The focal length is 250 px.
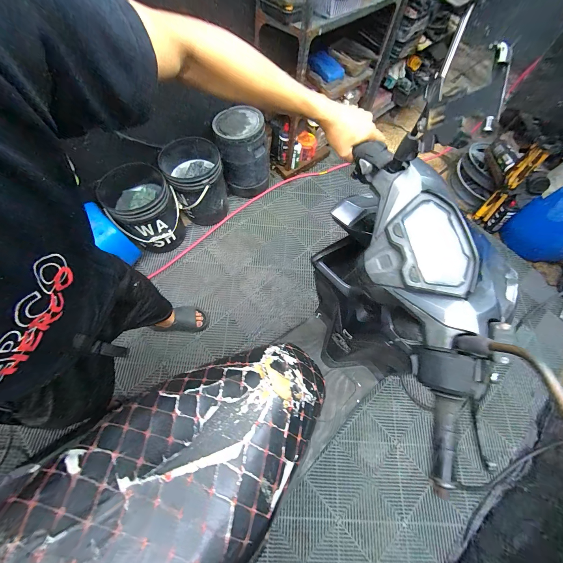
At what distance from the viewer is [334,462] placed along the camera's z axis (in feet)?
3.670

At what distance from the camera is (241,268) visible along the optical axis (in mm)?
1450

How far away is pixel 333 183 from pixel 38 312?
1681 mm

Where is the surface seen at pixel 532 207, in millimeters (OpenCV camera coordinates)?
(1369, -404, 1377)

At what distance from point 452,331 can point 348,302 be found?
40.6cm

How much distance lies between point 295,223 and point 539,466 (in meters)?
1.637

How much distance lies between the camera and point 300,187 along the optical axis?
1660 millimetres

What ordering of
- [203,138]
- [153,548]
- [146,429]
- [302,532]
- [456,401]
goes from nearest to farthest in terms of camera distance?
[456,401] < [153,548] < [146,429] < [302,532] < [203,138]

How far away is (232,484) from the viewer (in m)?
0.442

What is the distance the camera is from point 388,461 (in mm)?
1132

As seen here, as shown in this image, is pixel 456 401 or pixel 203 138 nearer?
pixel 456 401

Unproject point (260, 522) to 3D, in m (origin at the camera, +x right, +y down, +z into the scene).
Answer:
(-0.037, 0.434, 0.455)

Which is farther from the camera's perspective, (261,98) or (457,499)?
(457,499)

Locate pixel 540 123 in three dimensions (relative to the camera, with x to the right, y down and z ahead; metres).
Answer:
(1.179, -0.718, 1.147)

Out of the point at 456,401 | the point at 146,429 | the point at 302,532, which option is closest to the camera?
the point at 456,401

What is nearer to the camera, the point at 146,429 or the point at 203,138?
the point at 146,429

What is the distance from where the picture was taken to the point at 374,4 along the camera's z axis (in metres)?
1.150

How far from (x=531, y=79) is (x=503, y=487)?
174.2cm

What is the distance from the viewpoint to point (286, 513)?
3.381 feet

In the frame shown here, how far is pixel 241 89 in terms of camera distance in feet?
1.200

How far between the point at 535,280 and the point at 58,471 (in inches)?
86.24

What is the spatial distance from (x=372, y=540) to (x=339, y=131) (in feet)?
4.810

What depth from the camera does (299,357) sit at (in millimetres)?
625
